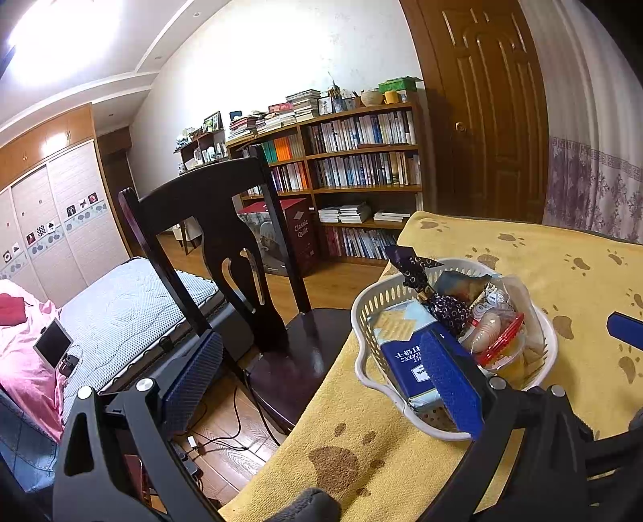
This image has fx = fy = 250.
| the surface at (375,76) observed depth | 1.290 m |
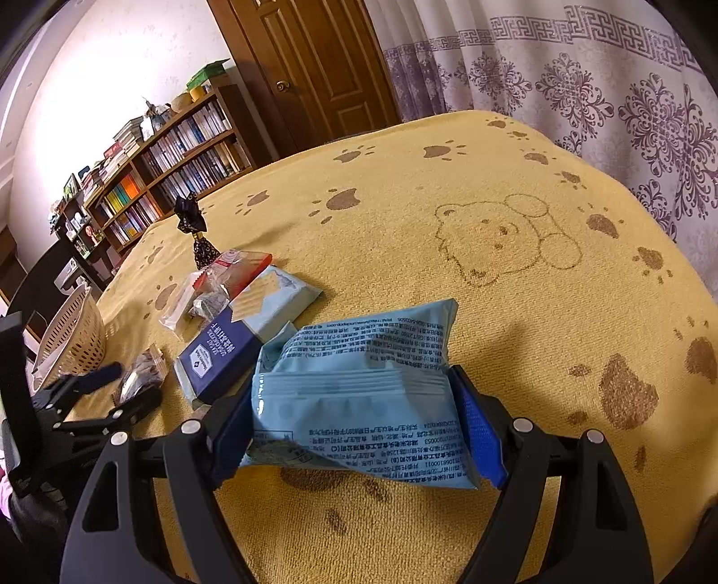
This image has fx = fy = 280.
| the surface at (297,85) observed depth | 1.198 m |
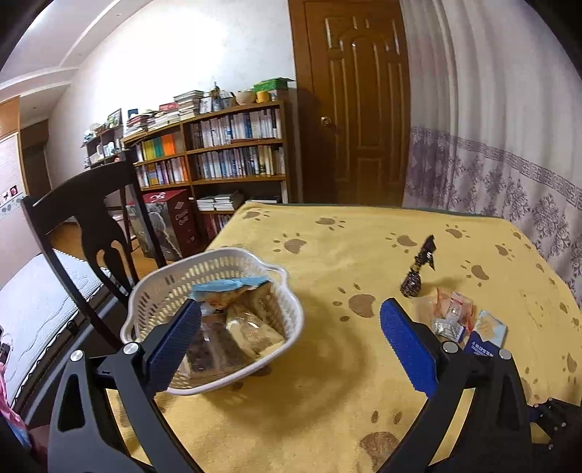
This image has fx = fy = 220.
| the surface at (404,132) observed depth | 1.352 m |
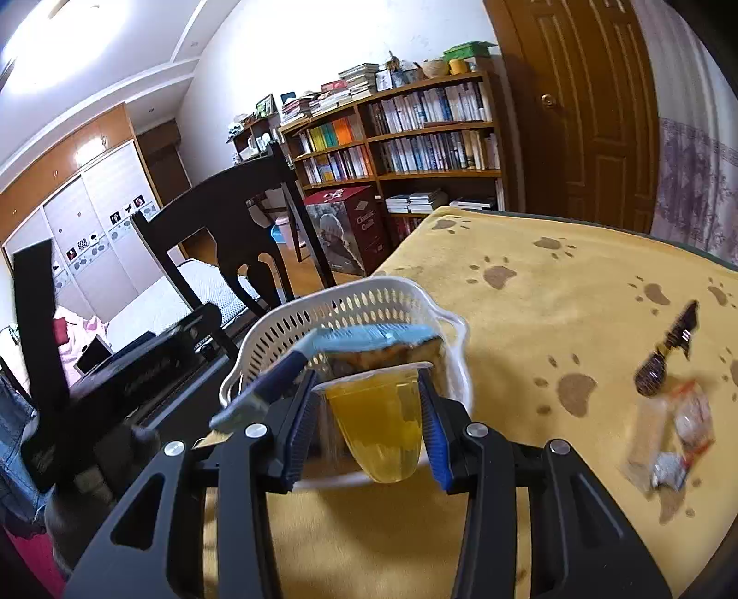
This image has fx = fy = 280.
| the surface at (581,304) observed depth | 0.248 m |
